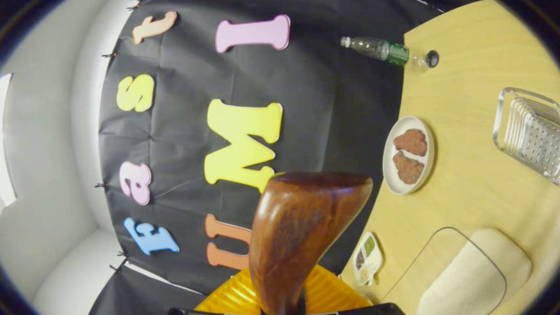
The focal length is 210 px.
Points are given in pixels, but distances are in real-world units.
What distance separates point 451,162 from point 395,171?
0.203 meters

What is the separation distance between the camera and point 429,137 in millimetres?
374

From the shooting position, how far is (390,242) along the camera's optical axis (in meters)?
0.473

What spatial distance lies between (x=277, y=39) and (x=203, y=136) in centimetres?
49.5

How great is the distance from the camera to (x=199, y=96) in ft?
2.384

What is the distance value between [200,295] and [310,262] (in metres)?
1.053

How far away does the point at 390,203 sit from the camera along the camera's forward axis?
0.543 m

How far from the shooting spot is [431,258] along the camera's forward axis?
285mm

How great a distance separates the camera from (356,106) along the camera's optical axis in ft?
2.076

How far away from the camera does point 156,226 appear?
84.5 cm

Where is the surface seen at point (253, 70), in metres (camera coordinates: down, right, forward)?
(-0.350, -0.093, 0.663)

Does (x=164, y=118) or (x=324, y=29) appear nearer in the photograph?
(x=324, y=29)

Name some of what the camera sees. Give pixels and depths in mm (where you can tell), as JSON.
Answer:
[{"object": "small divided dish", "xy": [367, 258], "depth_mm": 557}, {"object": "bottle", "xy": [384, 50], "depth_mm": 366}, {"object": "rice container", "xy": [462, 282]}, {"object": "holder", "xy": [535, 135]}, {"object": "plate", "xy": [408, 154], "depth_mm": 467}]

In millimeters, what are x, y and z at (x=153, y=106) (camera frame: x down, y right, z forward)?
(-271, -556, 763)

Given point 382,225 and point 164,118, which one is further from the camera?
point 164,118

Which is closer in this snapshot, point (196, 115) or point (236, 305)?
point (236, 305)

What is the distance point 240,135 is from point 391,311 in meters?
0.727

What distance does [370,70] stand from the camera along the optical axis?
1.958 ft
